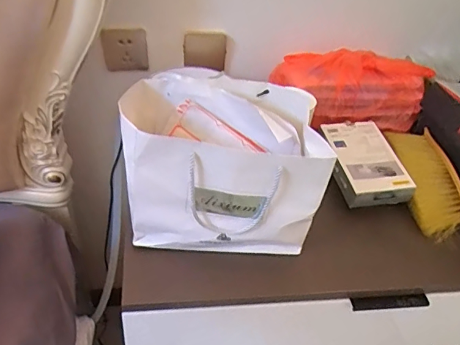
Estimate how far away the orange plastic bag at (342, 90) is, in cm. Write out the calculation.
Edge pixels: (268, 81), (424, 88)
Physical size ≈ 31.2 cm
Size in pixels = √((424 − 268)² + (88 − 81)²) = 156 px
Focal length ≈ 450 px
Distance from the camera = focal length × physical size ÷ size in pixels = 450 × 31.2 ÷ 156 = 90.0 cm
